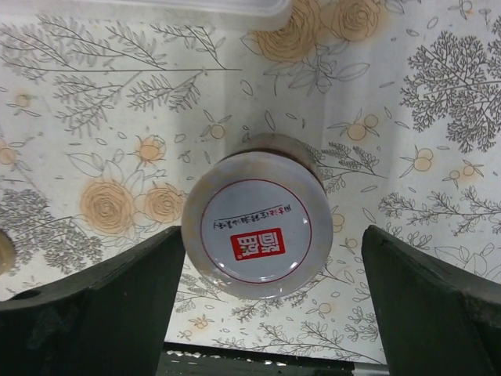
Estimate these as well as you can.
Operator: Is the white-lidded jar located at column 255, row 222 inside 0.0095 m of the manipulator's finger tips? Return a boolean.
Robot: false
